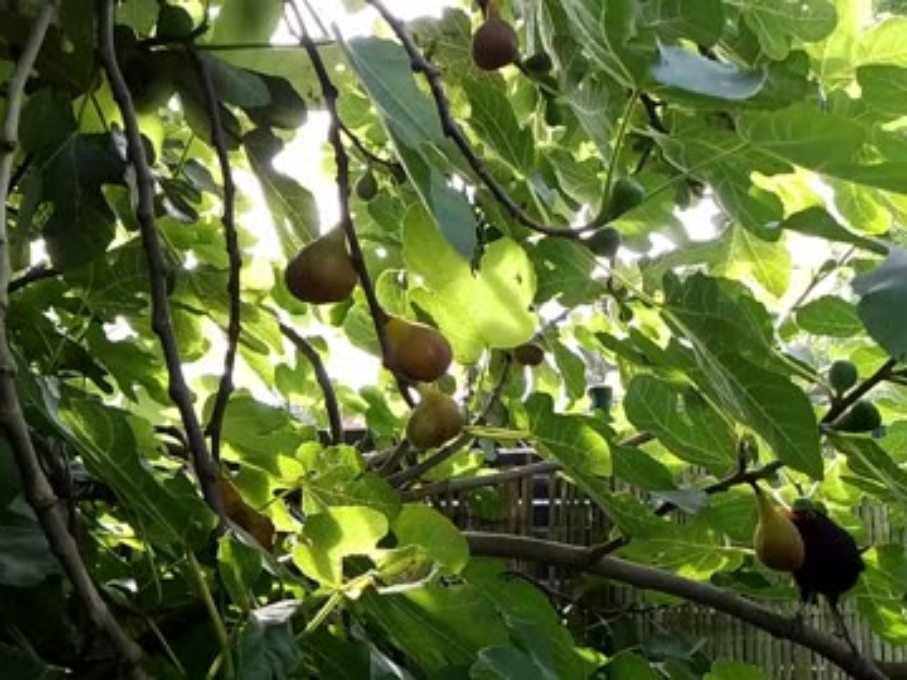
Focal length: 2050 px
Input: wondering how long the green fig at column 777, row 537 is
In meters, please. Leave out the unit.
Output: 0.07
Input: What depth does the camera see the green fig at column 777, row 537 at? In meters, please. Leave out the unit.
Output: 1.62
